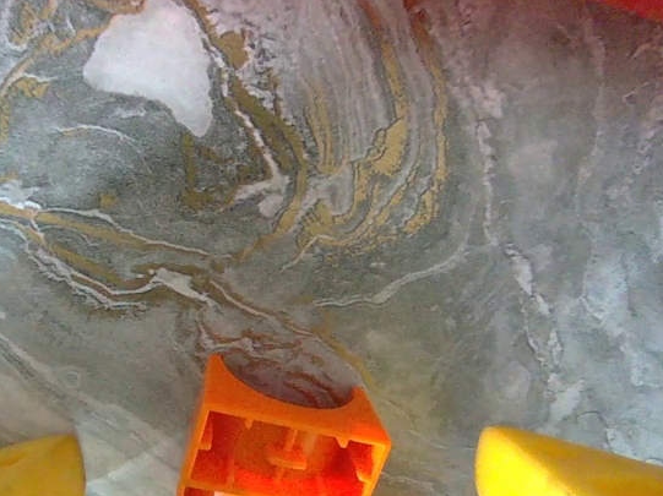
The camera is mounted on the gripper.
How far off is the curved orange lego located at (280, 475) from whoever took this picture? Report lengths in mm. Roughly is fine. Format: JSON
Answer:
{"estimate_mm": 83}
